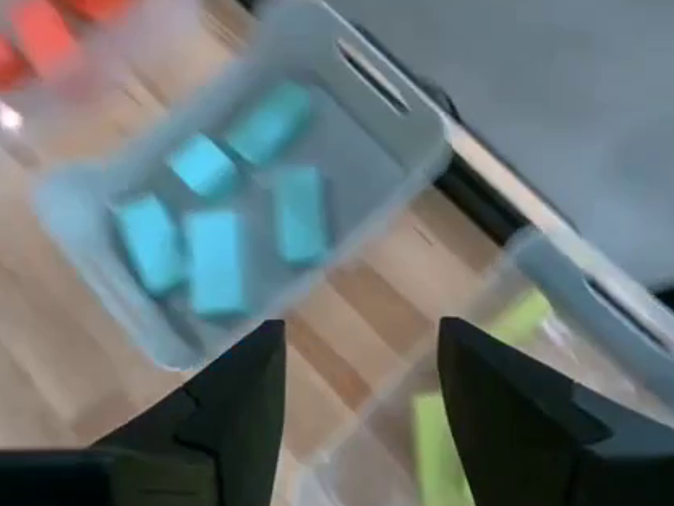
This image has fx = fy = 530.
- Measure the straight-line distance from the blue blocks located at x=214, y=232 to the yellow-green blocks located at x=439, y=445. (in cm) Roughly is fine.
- 18 cm
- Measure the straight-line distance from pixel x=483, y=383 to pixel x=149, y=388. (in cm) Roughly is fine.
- 29 cm
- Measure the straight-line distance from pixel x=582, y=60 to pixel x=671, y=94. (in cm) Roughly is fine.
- 24 cm
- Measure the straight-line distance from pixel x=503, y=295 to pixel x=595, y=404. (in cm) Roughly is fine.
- 28 cm
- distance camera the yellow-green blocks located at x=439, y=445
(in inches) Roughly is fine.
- 11 in
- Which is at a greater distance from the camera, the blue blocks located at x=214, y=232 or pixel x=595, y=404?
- The blue blocks located at x=214, y=232
